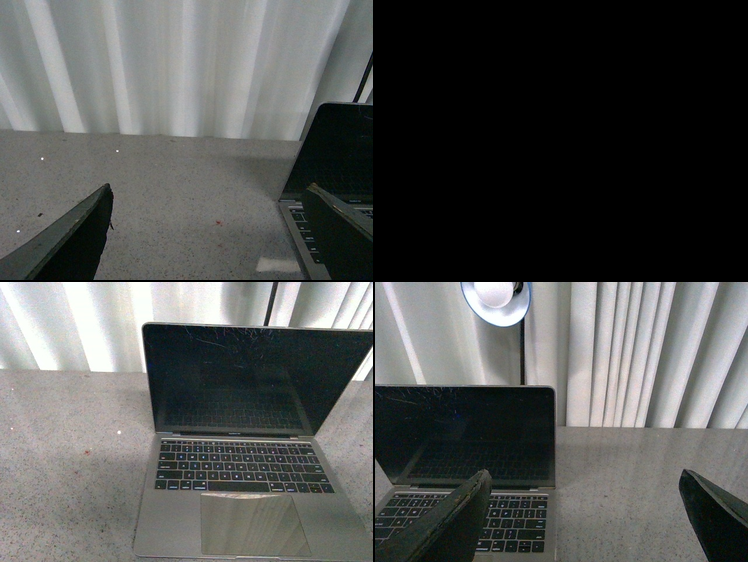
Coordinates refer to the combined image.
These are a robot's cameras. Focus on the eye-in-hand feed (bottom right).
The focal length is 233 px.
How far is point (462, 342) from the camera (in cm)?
57.8
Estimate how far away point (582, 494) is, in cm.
42.8
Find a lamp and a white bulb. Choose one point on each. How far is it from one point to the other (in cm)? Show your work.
Lamp: at (495, 302), depth ≈ 35.9 cm
White bulb: at (494, 290), depth ≈ 35.1 cm
Gap across the image ≈ 1.3 cm
Depth gap = 35.9 - 35.1 = 0.8 cm
Straight-line distance = √(gap across the image² + depth gap²) = √(1.3² + 0.8²) = 1.5 cm
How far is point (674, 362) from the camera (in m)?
0.55
